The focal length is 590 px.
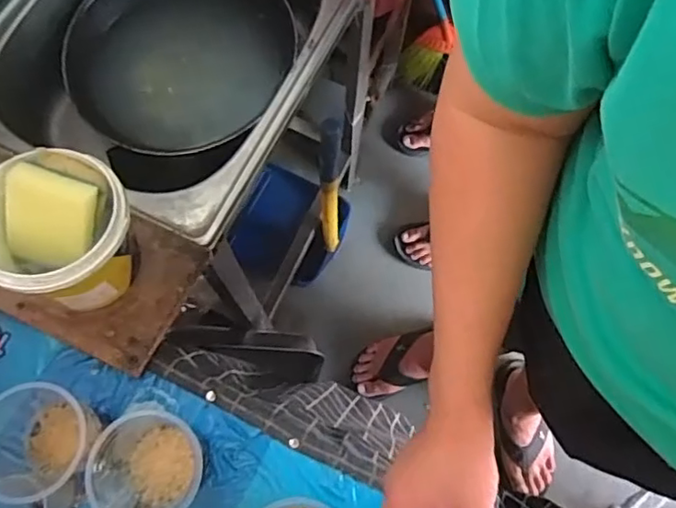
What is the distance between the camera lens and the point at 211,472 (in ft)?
1.950

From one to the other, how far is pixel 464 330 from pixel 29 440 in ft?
1.358

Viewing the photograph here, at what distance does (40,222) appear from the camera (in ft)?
1.822

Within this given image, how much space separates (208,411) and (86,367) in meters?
0.134

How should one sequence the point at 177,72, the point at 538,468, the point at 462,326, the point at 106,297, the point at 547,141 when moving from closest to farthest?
1. the point at 547,141
2. the point at 462,326
3. the point at 106,297
4. the point at 177,72
5. the point at 538,468

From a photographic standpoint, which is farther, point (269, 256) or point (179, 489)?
point (269, 256)

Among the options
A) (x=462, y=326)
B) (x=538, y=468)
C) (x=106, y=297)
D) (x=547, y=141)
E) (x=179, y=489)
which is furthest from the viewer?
(x=538, y=468)

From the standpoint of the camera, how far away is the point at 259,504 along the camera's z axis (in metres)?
0.590

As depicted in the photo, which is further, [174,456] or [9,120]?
[9,120]

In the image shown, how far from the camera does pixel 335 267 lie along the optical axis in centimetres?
136.5

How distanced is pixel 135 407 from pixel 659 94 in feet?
1.828

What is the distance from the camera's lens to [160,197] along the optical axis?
694mm

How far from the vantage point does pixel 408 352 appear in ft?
4.236

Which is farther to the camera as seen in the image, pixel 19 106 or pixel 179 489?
pixel 19 106

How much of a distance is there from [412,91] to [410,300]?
0.568 meters

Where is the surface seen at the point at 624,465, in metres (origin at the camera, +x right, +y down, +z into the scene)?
(0.226, 0.165, 0.465)

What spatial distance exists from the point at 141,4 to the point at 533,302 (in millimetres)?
710

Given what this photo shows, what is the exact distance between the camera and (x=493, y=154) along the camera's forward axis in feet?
1.165

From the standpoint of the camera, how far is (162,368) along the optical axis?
622mm

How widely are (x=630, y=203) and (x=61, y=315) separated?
21.85 inches

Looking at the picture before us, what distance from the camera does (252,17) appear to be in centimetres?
86.6

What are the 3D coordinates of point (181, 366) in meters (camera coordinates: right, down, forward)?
(-0.163, 0.116, 0.633)

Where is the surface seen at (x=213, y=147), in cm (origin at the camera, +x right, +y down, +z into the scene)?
(-16.3, -14.2, 77.9)
